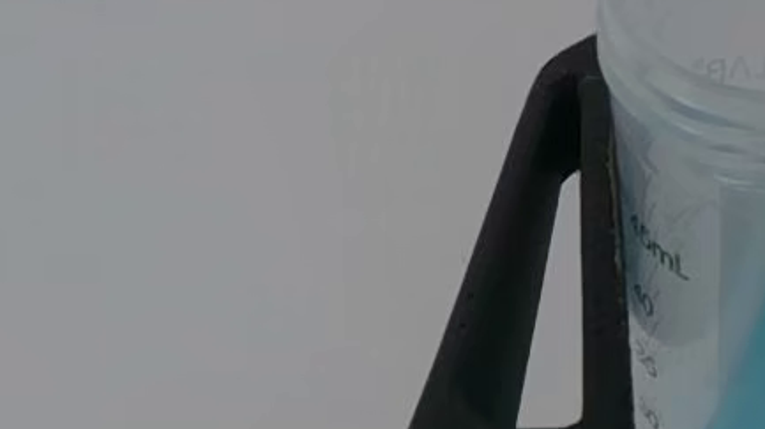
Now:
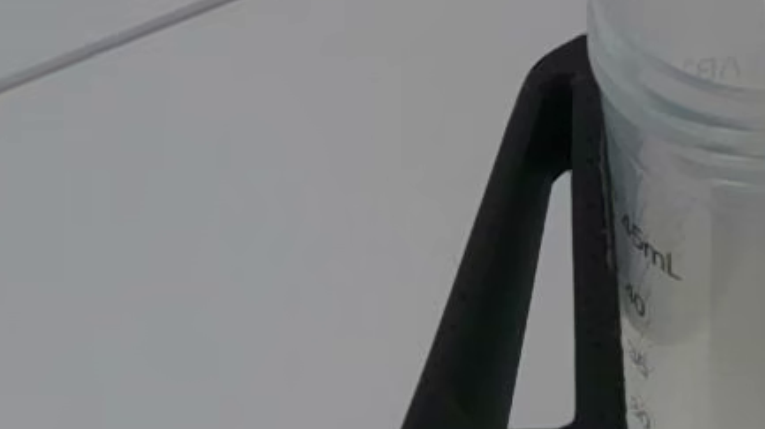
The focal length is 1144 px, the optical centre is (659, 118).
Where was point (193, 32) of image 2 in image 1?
out of view
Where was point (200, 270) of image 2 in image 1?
[126, 175]
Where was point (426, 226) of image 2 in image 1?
[347, 221]
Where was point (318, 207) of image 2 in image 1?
[259, 163]
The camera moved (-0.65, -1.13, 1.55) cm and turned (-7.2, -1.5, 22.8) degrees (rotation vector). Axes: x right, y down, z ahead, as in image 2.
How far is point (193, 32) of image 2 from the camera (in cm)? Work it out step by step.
In image 1: out of view, so can't triangulate
Estimated depth: about 38.5 cm
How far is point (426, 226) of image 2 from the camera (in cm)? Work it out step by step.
In image 1: (347, 221)
Lens distortion: small
Corrected for the turn = (347, 221) rotated by (7.2, 1.5, -22.8) degrees = (416, 186)
Parallax in y = 186 - 226 = -40 px
Pixels from centre = 186 - 118 = 68 px
Depth = (focal length * move down - pixels from centre * move ahead) / parallax = (1144 * (-1.13) - 68 * 1.55) / (-40) = (-1292.72 - 105.4) / (-40) = -1398.12 / (-40) = 35.0 cm
